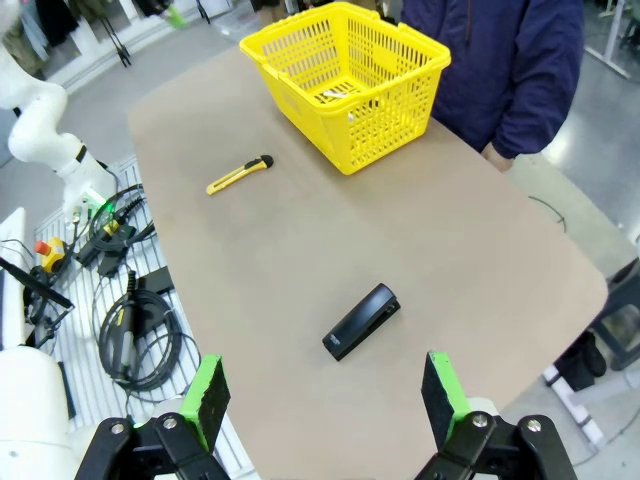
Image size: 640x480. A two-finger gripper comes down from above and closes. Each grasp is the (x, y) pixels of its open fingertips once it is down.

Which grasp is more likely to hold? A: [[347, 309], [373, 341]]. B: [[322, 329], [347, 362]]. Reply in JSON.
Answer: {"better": "A", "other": "off_balance"}

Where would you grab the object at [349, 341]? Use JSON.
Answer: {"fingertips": [[332, 322], [391, 323]]}

